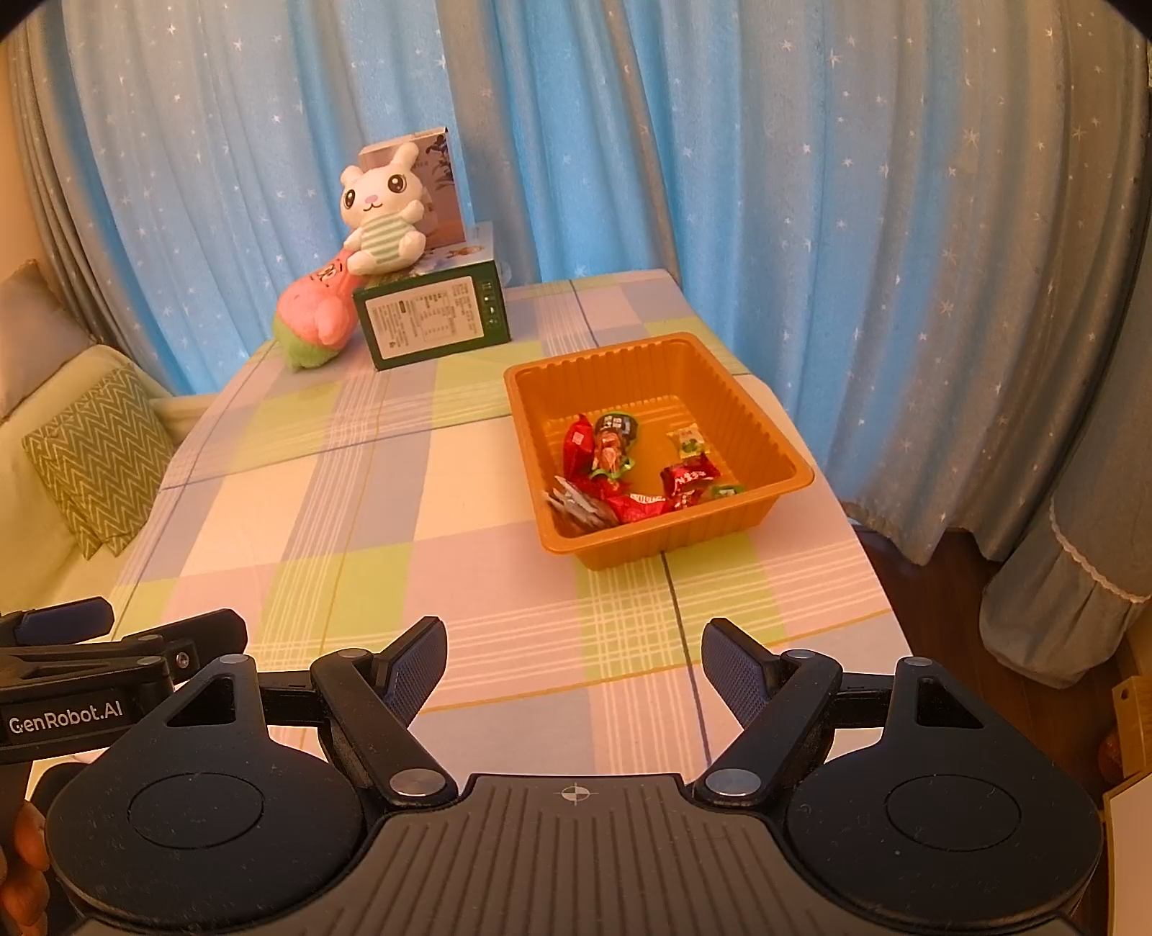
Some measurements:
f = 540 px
> What's the minimum gripper opening that fits around the orange tray?
8.4 in
> How do the orange tray and the green box compare, which is closer to the camera?
The orange tray
> How much distance separates the camera from the checked pastel cloth?
21.0 in
